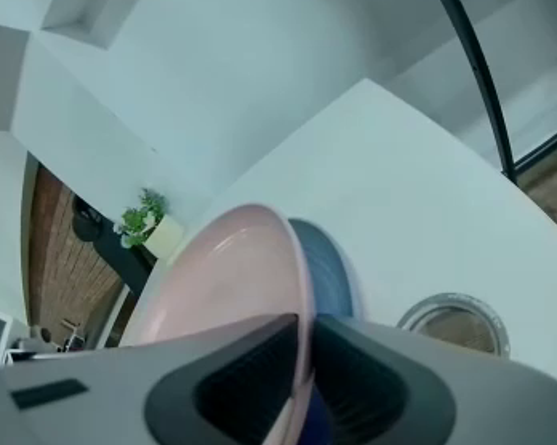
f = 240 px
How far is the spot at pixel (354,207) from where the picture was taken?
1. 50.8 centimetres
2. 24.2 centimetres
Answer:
2
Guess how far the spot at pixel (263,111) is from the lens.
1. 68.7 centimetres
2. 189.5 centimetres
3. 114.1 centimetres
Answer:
1
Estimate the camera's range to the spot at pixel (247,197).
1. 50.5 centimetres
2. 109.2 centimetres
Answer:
1
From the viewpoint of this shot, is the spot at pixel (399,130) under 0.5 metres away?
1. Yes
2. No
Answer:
1
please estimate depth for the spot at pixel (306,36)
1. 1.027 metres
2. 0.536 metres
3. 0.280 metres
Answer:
2
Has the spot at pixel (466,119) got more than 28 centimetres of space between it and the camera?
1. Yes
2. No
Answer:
1
